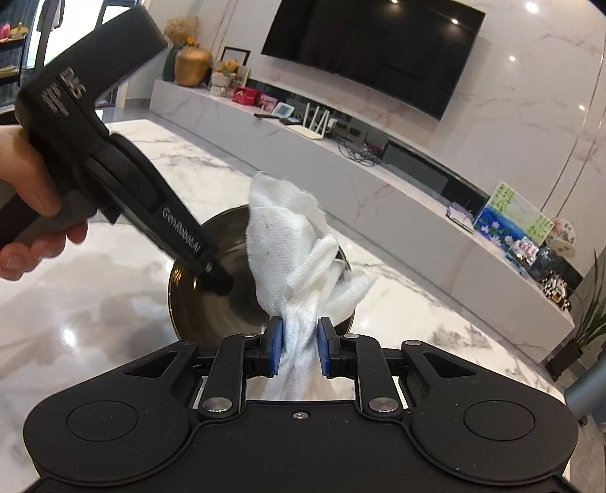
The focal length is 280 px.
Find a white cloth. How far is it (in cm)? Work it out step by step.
Location: (303, 284)
Edge pixels: (256, 287), (371, 285)
Span in pixels = sqrt((371 - 256)**2 + (287 - 285)**2) = 115 px
Physical span ~ 5.9 cm
Depth = focal length * physical span / span in pixels = 280 * 5.9 / 115 = 14.4 cm
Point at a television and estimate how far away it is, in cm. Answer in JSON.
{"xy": [409, 50], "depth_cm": 106.1}
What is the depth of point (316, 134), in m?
1.477
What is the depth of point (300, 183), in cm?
148.7
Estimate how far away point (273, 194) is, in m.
0.136
